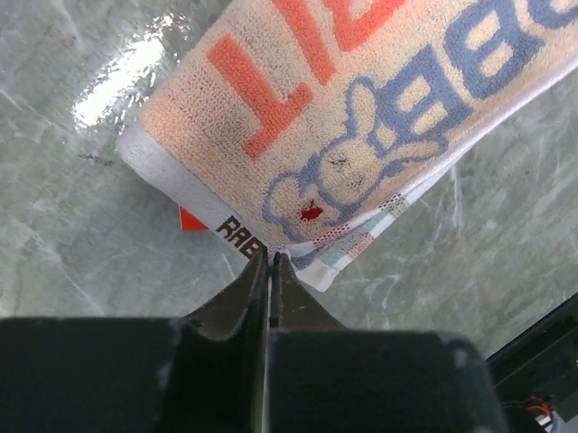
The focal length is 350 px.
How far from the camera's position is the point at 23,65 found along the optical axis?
0.13m

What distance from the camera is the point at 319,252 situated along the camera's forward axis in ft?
0.55

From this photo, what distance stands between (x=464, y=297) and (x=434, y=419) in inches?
8.87

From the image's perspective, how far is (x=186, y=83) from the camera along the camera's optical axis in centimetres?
12.2

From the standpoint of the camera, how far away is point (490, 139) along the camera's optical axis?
0.607 ft

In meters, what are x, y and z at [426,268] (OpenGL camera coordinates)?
(0.083, -0.030, -0.211)

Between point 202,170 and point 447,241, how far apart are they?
0.15 metres

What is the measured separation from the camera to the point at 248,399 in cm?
6.7

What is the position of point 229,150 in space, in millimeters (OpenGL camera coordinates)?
(-22, 27, -137)

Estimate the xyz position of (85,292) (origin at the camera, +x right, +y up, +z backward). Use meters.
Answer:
(-0.099, -0.036, -0.172)

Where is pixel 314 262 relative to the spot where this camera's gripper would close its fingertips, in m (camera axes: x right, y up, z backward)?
(0.019, -0.003, -0.017)

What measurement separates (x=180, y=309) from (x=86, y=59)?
123 millimetres

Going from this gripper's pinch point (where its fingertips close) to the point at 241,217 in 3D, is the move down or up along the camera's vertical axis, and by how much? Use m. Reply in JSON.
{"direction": "up", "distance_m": 0.018}

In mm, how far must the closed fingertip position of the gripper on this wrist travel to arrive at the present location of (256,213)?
22

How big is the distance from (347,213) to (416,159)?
4.1cm

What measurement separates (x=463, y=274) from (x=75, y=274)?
0.22 meters

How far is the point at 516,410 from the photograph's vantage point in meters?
0.25

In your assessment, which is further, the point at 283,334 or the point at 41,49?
the point at 41,49

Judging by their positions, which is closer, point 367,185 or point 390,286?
point 367,185

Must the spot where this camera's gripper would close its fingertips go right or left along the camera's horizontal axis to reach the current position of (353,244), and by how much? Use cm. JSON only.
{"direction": "right", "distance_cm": 3.7}

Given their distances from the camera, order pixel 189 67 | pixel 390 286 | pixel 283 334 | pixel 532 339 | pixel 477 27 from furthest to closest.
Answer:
pixel 532 339 → pixel 390 286 → pixel 477 27 → pixel 189 67 → pixel 283 334

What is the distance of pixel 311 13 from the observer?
128 millimetres

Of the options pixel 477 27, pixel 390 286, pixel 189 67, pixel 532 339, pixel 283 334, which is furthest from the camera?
pixel 532 339

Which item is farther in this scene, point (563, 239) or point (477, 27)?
point (563, 239)

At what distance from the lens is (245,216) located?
15.3 centimetres

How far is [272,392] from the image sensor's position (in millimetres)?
31
